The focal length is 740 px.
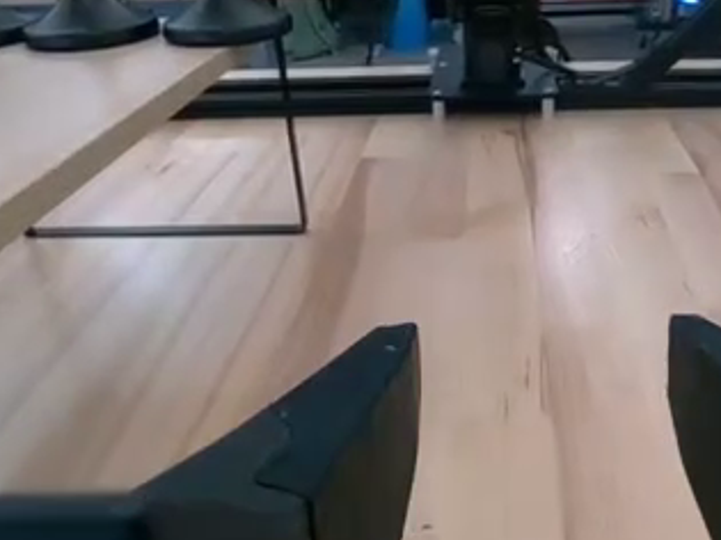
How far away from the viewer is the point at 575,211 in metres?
0.50

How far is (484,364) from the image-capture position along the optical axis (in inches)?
14.48

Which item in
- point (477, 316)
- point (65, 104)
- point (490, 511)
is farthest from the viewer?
point (477, 316)

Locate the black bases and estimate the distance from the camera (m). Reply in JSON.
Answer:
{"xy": [90, 17], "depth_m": 0.406}

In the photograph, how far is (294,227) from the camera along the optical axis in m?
0.52

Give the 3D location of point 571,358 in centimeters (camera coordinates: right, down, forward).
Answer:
(10.6, 4.4, 36.3)

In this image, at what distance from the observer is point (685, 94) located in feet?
2.22

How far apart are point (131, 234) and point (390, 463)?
1.583 ft

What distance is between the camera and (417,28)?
4144 mm

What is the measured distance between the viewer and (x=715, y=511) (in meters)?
0.09

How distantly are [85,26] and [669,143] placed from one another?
1.482 ft

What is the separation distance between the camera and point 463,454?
31.6 centimetres

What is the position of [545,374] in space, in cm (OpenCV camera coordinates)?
(9.0, 5.1, 35.5)

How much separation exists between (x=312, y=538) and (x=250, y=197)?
0.52 metres

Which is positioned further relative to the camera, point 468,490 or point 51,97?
point 51,97

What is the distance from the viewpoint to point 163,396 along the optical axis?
14.75 inches

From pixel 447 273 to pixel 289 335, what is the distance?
103 millimetres

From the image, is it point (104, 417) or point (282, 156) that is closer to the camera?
point (104, 417)
